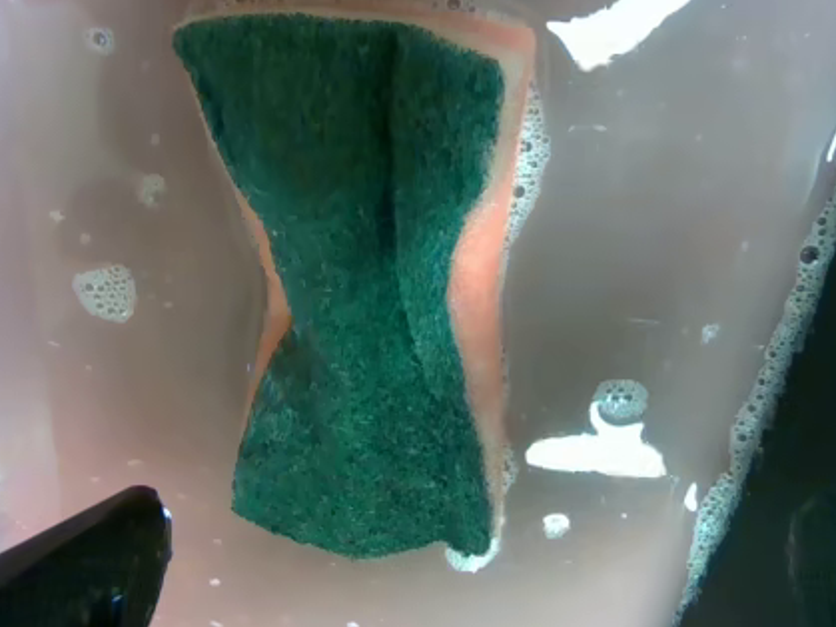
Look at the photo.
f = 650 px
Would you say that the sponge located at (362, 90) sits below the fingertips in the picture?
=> no
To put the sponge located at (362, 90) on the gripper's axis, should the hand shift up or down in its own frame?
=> up
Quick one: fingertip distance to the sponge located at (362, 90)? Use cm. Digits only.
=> 6
